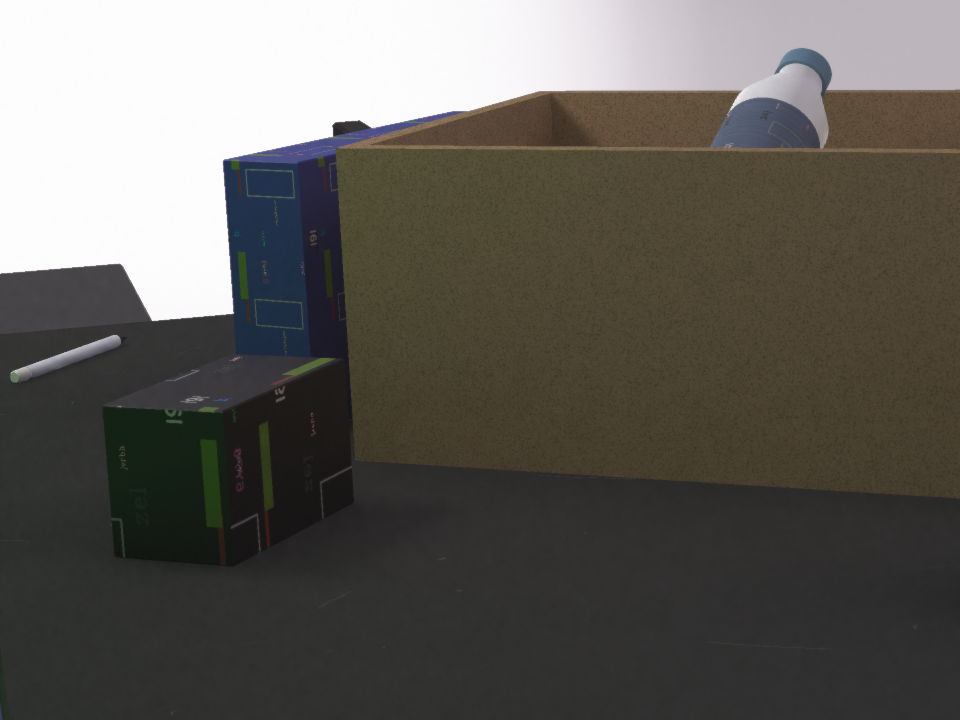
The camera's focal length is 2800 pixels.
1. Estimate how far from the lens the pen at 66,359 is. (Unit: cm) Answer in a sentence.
From the viewpoint of this photo, the pen at 66,359 is 181 cm away.
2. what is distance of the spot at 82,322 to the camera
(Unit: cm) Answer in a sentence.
The distance from the camera to the spot at 82,322 comes out to 323 cm.
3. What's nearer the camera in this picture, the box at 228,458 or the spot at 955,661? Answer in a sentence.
Between the box at 228,458 and the spot at 955,661, the one that comes first in depth is the spot at 955,661.
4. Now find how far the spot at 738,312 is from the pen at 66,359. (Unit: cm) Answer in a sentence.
The straight-line distance between the pen at 66,359 and the spot at 738,312 is 57 cm.
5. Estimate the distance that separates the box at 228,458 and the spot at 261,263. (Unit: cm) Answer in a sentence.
The estimated distance from the spot at 261,263 to the box at 228,458 is 29 cm.
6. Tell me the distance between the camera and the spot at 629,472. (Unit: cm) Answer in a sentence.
Seen from the camera, the spot at 629,472 lies at a depth of 144 cm.
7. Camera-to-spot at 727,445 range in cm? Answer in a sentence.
The spot at 727,445 sits 142 cm from the camera.
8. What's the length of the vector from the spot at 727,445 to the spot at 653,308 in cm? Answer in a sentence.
The Euclidean distance from the spot at 727,445 to the spot at 653,308 measures 8 cm.
